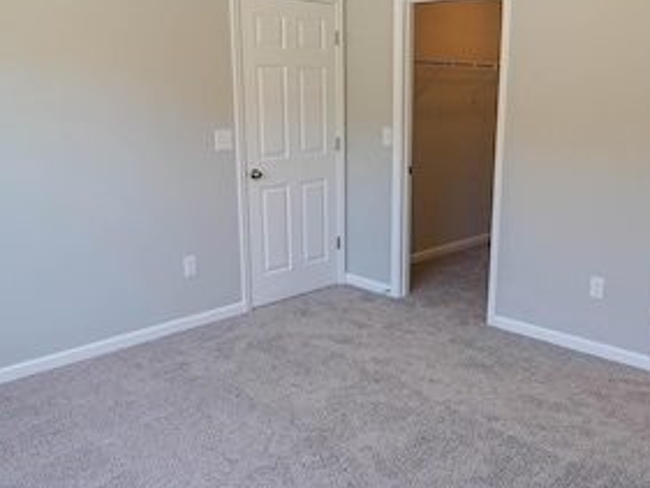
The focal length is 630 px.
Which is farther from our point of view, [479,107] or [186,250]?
[479,107]

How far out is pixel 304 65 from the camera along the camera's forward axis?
4.26m

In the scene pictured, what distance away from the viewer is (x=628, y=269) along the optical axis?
10.6 ft

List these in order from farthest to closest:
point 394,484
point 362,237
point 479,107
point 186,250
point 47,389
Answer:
point 479,107 → point 362,237 → point 186,250 → point 47,389 → point 394,484

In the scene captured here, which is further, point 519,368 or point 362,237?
point 362,237

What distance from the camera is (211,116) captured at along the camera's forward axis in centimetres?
386

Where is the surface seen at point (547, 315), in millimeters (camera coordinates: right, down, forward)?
(1326, 426, 3650)

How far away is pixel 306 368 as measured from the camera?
133 inches

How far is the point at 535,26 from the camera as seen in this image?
337 centimetres

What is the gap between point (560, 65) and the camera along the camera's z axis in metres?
3.32

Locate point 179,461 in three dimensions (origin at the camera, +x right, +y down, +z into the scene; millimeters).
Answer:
(-565, 863, 2582)

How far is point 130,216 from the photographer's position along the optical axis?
3642 mm

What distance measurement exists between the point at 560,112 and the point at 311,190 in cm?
182

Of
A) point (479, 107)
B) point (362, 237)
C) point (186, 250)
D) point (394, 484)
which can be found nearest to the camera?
point (394, 484)

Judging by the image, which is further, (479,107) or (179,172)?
(479,107)

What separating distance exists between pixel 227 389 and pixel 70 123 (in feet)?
5.10

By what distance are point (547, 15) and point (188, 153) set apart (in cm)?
216

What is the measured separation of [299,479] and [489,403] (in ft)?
3.39

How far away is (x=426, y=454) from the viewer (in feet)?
8.36

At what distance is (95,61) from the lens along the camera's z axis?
11.0 feet

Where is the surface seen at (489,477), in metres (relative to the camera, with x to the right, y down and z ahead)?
(0.63, 0.89, 2.37)

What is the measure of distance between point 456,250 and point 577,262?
241 cm

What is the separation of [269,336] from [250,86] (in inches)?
60.8
